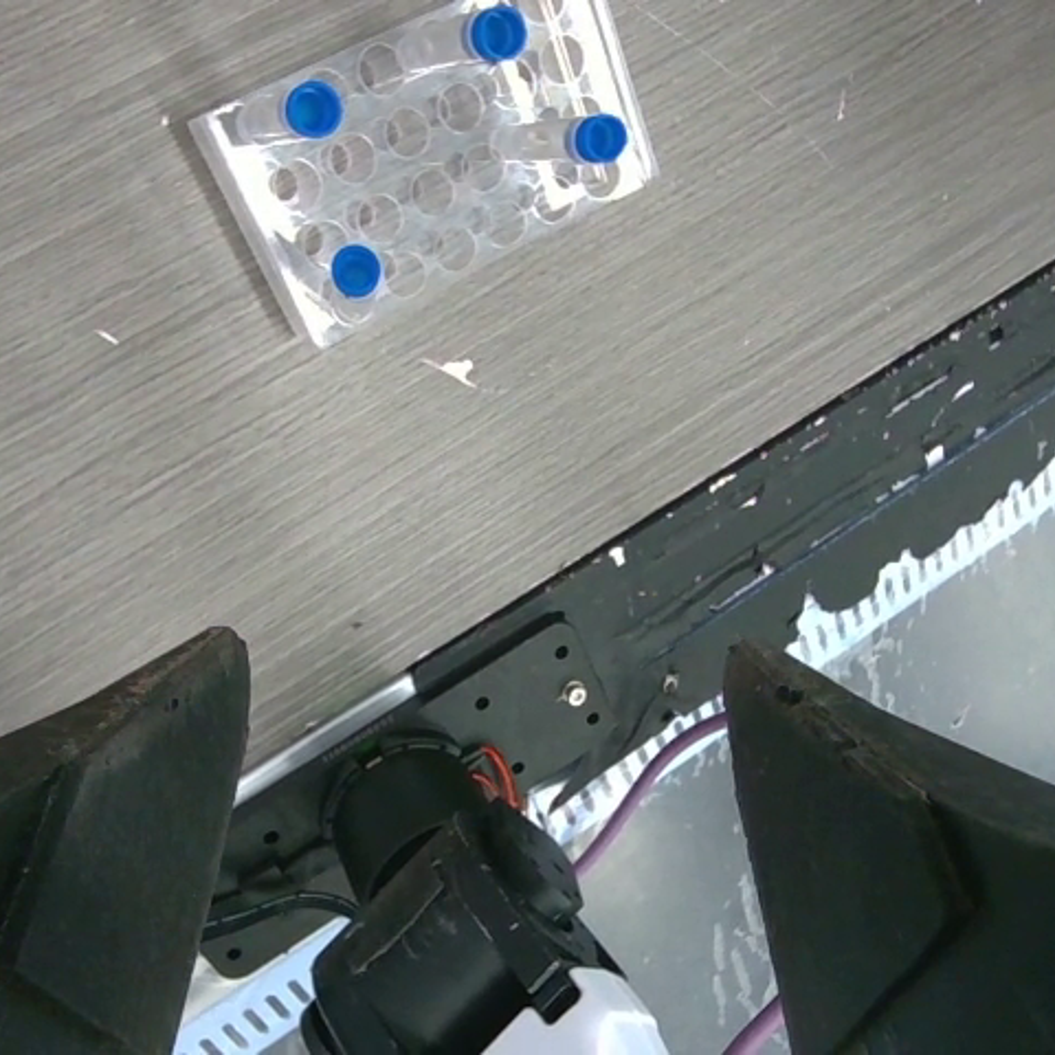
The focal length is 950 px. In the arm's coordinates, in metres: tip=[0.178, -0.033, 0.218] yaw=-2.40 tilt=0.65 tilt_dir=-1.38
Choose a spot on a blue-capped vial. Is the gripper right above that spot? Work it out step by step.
Blue-capped vial: at (442, 53)
Going straight down, the gripper lands at: (271, 407)
Error right in the image ≈ 0.064 m
Error up in the image ≈ 0.115 m
Image right, in the arm's axes = (cos(yaw), sin(yaw)) = (cos(-2.40), sin(-2.40)) = (-0.737, -0.675)
Image up, in the arm's axes = (-sin(yaw), cos(yaw)) = (0.675, -0.737)
Move = error right * image right + error up * image up = 0.064 * (-0.737, -0.675) + 0.115 * (0.675, -0.737) = (0.030, -0.128) m
New position = tip + move = (0.178, -0.033) + (0.030, -0.128) = (0.208, -0.161) m
Length of the move = sqrt(0.030^2 + (-0.128)^2) = 0.131 m
Lined up (within 0.02 m)? 0.131 >= 0.02, so no
